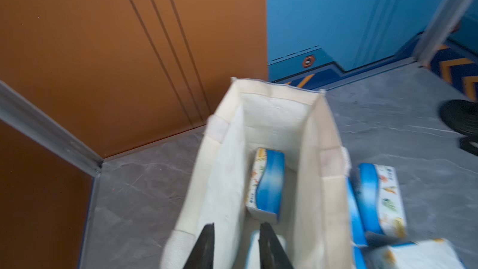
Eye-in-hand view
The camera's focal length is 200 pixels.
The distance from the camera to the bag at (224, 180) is 34.8 cm.
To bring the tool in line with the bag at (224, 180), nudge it left.
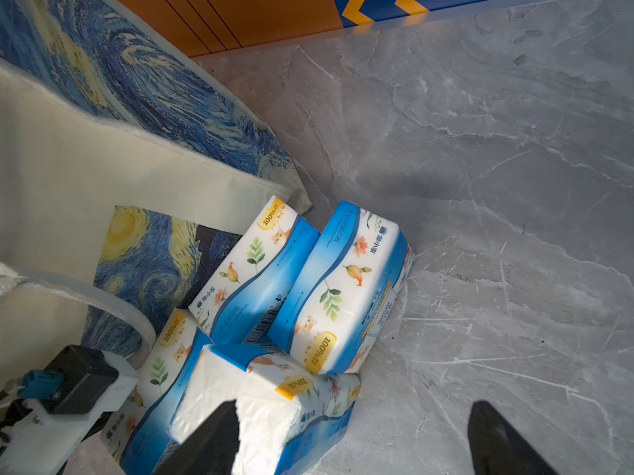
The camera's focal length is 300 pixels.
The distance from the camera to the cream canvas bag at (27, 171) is 17.6 cm.
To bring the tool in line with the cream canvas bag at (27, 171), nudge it left.
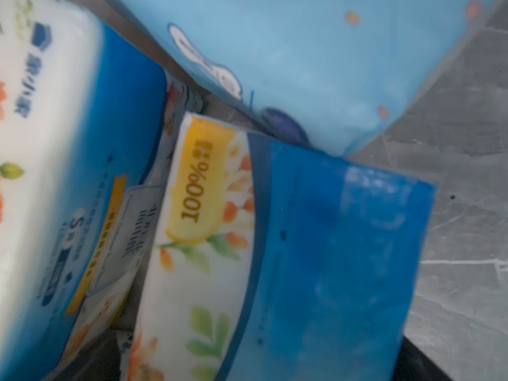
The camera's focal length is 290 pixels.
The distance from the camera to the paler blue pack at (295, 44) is 5.8 cm.
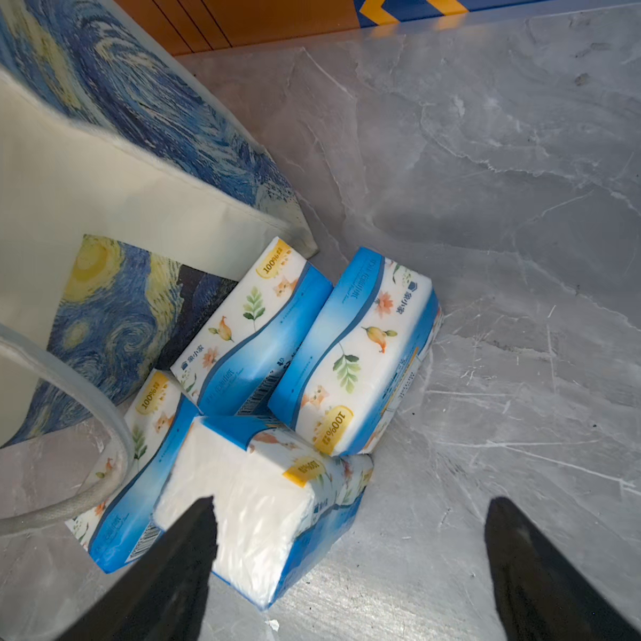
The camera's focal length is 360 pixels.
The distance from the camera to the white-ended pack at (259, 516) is 19.7 cm.
